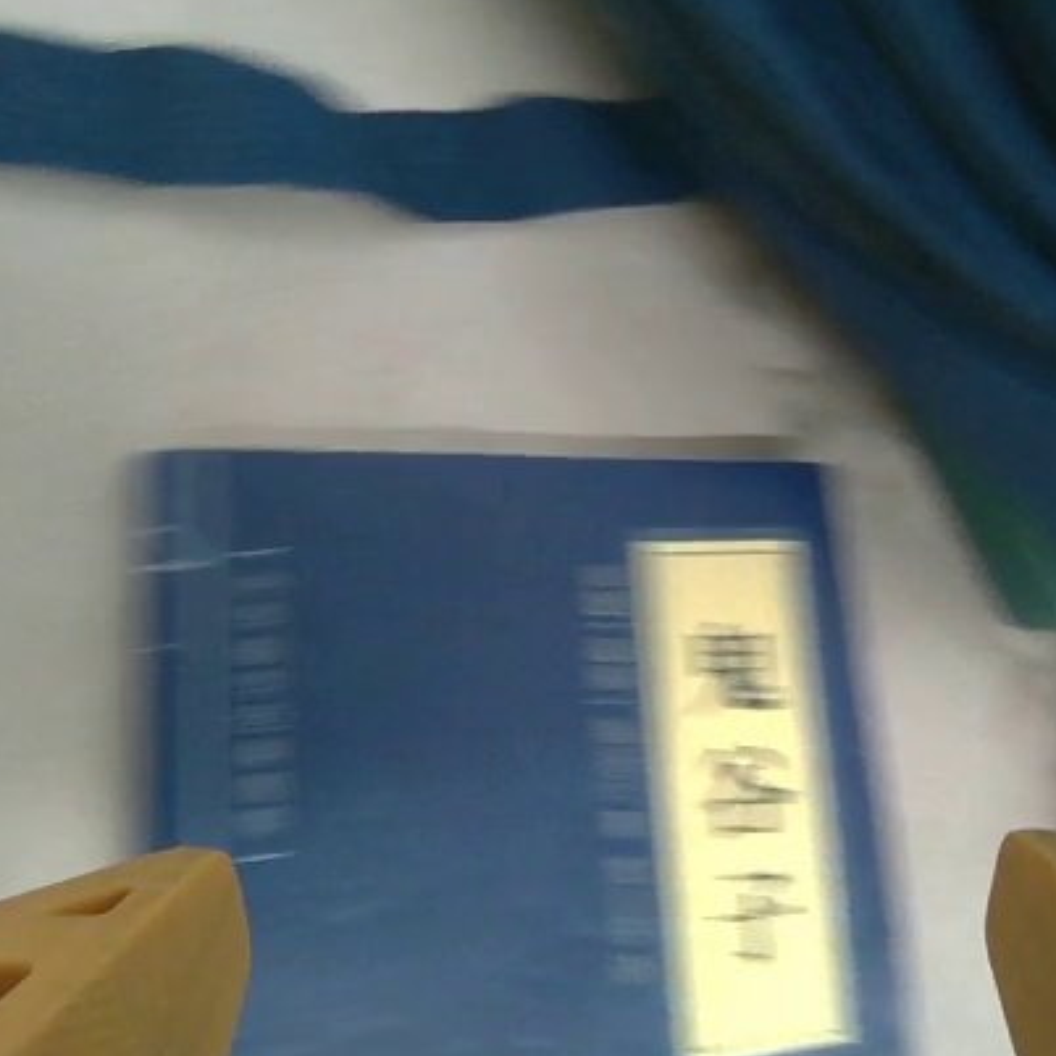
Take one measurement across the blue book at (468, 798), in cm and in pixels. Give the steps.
Real size ≈ 12.8 cm
Edges: (158, 798), (870, 798)
Size in pixels = 870 - 158 = 712 px
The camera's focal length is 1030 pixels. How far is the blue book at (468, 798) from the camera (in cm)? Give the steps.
Distance from the camera = focal length · real size / size in pixels = 1030 · 12.8 / 712 = 18.5 cm
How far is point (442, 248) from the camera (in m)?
0.20
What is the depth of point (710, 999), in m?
0.18
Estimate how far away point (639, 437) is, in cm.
20.4
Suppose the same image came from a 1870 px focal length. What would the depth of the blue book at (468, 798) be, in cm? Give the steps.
Distance from the camera = focal length · real size / size in pixels = 1870 · 12.8 / 712 = 33.6 cm
